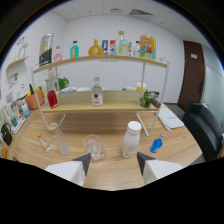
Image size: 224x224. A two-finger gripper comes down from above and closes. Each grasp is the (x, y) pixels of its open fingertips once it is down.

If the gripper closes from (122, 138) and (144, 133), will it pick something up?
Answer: Yes

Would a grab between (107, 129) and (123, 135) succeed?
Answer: No

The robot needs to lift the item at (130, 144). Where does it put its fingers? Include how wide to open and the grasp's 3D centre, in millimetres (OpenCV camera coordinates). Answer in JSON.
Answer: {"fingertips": [[122, 131], [142, 136]], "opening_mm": 61, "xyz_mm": [59, 63, 243]}

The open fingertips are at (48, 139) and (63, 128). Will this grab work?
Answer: Yes

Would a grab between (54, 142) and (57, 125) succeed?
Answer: Yes

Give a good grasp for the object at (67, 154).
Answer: [[50, 140], [60, 127]]

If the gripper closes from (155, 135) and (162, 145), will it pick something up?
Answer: No

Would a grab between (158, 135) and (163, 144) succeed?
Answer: Yes

